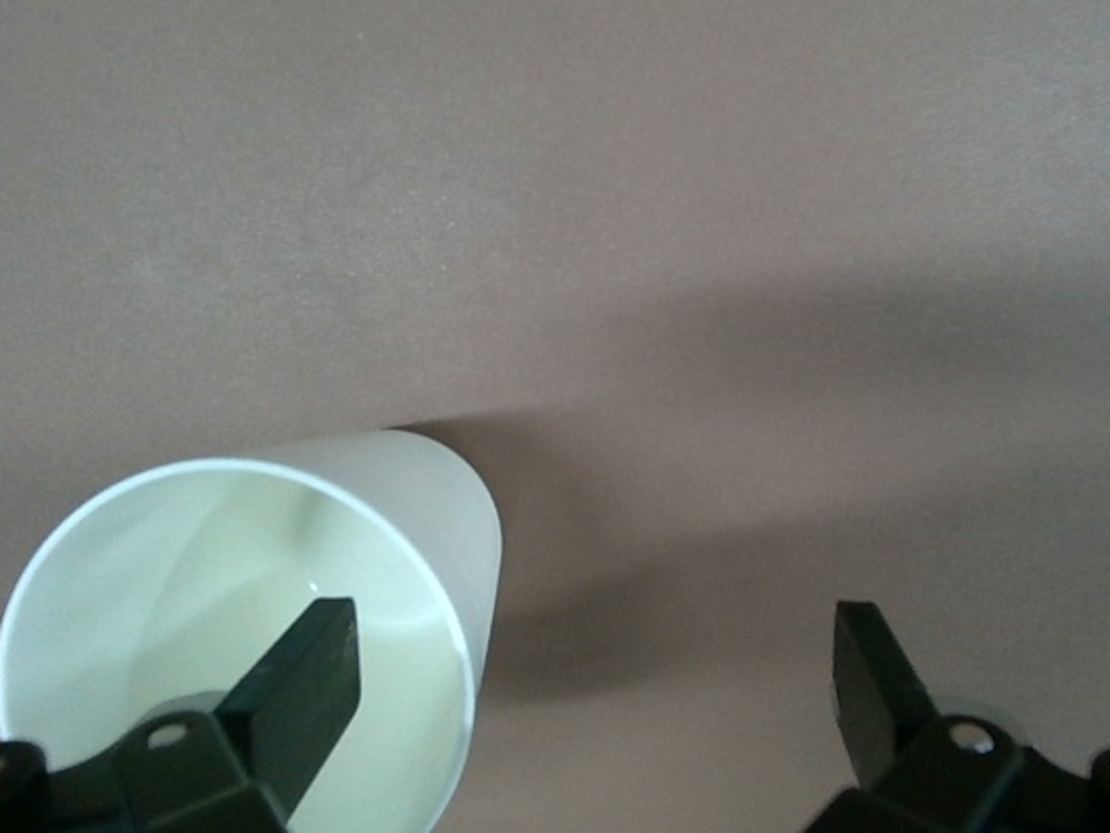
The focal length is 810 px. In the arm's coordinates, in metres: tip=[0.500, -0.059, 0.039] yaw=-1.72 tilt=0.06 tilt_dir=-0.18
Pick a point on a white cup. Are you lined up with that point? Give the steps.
White cup: at (174, 577)
Where the gripper would land: (607, 574)
Gap right in the picture ≈ -0.084 m
Gap up in the picture ≈ 0.017 m
Picture right, in the arm's axes = (cos(yaw), sin(yaw)) = (cos(-1.72), sin(-1.72)) = (-0.149, -0.989)
Picture up, in the arm's axes = (-sin(yaw), cos(yaw)) = (0.989, -0.149)
Move = gap right × picture right + gap up × picture up = -0.084 × (-0.149, -0.989) + 0.017 × (0.989, -0.149) = (0.029, 0.081) m
Target = tip + move = (0.500, -0.059) + (0.029, 0.081) = (0.529, 0.022) m
Length of the move = √(0.029² + 0.081²) = 0.086 m
Lined up (within 0.02 m)? 0.086 ≥ 0.02, so no
